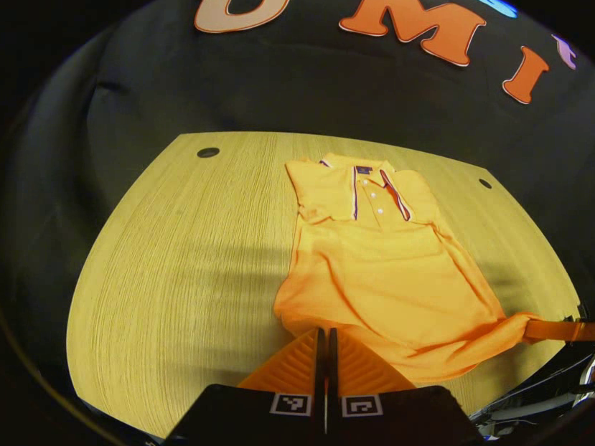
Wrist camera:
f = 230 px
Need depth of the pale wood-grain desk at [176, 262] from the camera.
29.3 cm.
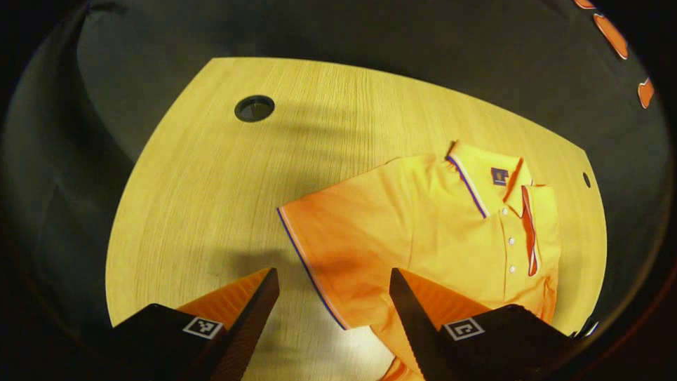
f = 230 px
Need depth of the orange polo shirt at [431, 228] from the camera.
23.0 cm.
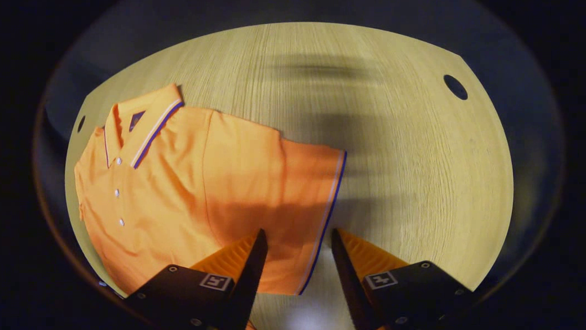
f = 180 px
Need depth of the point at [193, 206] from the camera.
13.9 cm.
